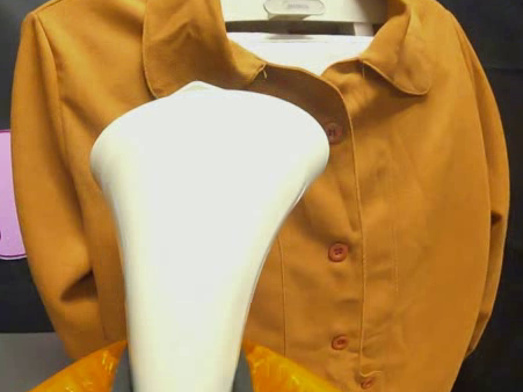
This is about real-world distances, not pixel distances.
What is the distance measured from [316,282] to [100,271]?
0.529ft

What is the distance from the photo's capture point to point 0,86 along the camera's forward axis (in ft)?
1.98

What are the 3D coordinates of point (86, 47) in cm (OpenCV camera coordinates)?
(-11.7, -11.9, 22.4)

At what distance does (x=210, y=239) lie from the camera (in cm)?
11.4

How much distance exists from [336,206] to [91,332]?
209 mm

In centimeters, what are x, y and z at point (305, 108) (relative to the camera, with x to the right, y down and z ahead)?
(3.3, -7.0, 26.4)

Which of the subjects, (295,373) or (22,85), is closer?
(295,373)

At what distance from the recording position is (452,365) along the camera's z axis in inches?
13.37

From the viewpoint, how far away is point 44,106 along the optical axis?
224 mm

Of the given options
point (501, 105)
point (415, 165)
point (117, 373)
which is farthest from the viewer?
point (501, 105)

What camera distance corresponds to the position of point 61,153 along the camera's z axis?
227mm

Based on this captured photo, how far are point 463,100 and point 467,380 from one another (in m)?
0.75

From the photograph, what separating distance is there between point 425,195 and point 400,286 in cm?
9.0

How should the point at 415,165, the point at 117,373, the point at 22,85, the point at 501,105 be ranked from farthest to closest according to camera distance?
the point at 501,105 > the point at 415,165 > the point at 22,85 > the point at 117,373

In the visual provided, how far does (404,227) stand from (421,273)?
55mm

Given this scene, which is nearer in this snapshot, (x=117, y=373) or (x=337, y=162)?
(x=117, y=373)

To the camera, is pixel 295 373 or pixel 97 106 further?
pixel 97 106

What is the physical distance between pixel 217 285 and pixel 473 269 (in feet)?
1.03

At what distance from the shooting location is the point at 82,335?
9.39 inches

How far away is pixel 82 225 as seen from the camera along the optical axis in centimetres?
23.7

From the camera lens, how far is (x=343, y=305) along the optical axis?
29.6cm

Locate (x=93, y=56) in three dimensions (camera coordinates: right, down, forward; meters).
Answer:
(-0.112, -0.111, 0.225)

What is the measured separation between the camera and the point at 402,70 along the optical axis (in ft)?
0.91
